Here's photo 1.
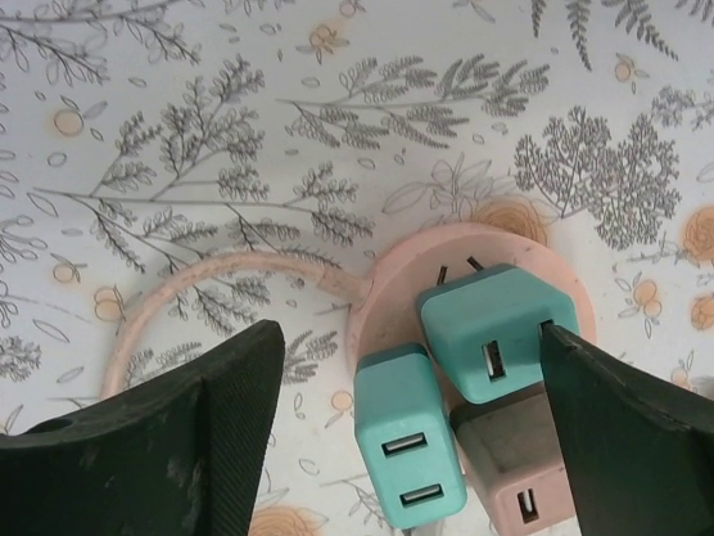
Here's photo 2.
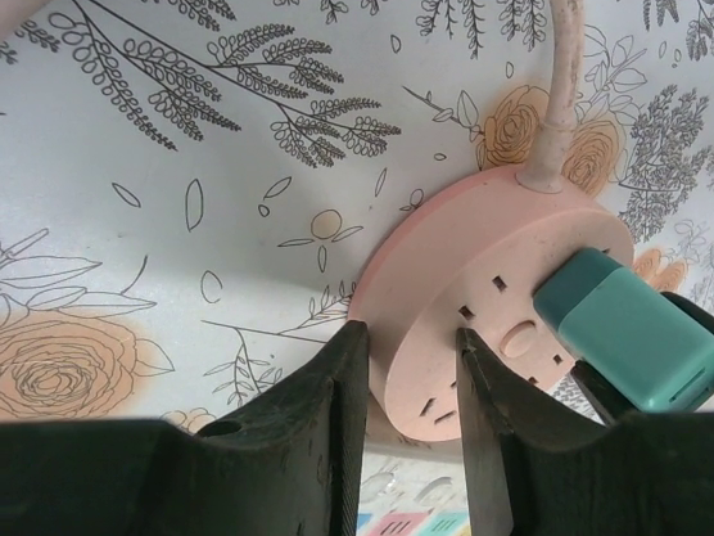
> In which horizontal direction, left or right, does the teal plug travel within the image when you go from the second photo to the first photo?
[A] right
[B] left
B
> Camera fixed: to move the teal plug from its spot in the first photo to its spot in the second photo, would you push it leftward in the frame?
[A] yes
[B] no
B
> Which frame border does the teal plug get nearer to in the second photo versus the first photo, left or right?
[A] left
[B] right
B
